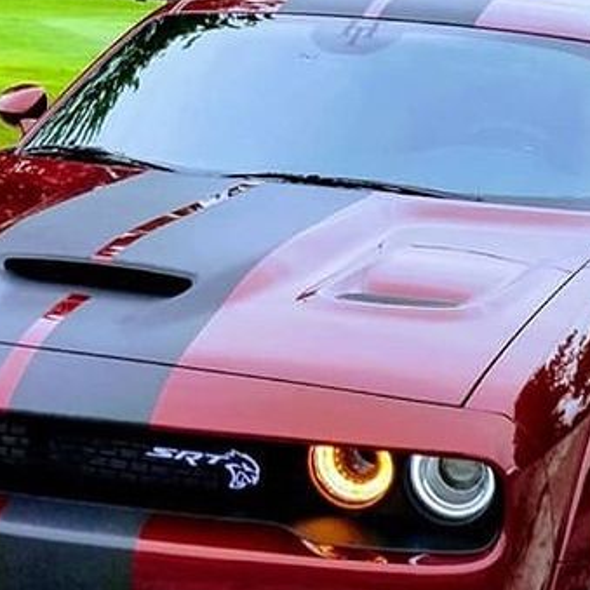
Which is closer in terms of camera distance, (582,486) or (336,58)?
(582,486)

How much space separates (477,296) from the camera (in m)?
2.98

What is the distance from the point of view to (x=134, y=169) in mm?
3931

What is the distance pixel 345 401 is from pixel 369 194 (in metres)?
1.16

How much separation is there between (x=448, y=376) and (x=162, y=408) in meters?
0.46

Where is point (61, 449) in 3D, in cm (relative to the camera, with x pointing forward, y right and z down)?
(270, -38, 26)

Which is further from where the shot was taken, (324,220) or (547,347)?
(324,220)

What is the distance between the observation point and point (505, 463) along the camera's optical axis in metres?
2.59

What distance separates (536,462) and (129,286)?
32.1 inches

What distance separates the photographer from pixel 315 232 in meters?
3.33

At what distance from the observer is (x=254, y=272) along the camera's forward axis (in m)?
3.03

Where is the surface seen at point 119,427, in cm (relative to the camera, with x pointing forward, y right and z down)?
(265, -28, 21)

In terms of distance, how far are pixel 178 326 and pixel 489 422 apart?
567mm

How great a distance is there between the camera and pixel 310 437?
102 inches

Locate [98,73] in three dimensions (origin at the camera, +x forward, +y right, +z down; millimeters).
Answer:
(4577, -555, -623)

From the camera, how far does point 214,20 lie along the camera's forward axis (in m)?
4.62

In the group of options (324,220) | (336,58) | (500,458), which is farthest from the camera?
(336,58)

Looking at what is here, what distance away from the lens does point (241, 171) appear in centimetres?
389

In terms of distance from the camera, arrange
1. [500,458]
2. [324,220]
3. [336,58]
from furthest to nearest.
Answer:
[336,58]
[324,220]
[500,458]

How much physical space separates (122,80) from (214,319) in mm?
1784

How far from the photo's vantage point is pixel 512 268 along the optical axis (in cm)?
319

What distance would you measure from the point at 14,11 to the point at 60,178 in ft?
135

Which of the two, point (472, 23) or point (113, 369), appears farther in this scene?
point (472, 23)
